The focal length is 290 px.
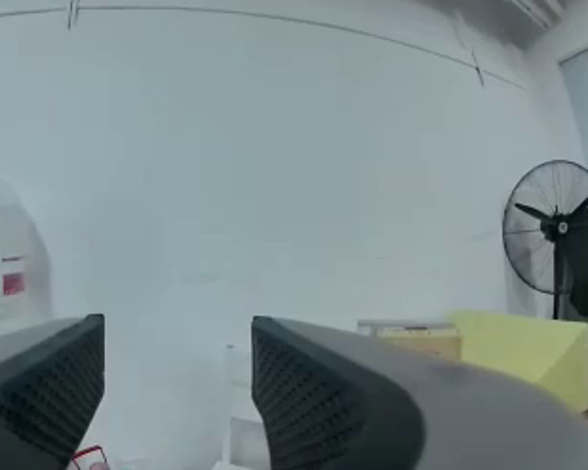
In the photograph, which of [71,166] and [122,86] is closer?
[71,166]

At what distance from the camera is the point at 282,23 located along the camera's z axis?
3.923 ft

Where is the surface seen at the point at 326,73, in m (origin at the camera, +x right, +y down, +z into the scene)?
(0.194, -0.737, 1.285)

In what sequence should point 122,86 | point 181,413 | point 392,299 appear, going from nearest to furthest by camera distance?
1. point 122,86
2. point 181,413
3. point 392,299

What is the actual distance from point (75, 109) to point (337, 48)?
127.2cm

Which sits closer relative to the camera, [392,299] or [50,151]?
[50,151]

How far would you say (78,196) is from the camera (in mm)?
768

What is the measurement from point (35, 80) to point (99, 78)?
10.50 inches

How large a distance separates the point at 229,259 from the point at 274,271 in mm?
182

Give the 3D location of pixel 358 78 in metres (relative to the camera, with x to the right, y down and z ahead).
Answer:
(0.364, -0.745, 1.379)

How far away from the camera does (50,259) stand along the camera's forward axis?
0.723 meters

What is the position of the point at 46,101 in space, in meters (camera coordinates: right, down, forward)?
(-0.857, -0.476, 0.694)

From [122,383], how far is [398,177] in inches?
56.93

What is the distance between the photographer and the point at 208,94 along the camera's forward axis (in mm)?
1002

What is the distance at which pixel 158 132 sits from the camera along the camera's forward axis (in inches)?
35.67

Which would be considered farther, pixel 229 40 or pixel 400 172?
pixel 400 172

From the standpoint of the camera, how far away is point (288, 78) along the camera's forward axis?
1.181 metres

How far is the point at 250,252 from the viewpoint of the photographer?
106.2 cm

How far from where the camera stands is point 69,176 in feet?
2.459

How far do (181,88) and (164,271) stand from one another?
0.699 metres

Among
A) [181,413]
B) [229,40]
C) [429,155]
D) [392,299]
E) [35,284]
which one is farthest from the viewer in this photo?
[429,155]

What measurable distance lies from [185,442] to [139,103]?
1293mm

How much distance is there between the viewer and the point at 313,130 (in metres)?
1.219
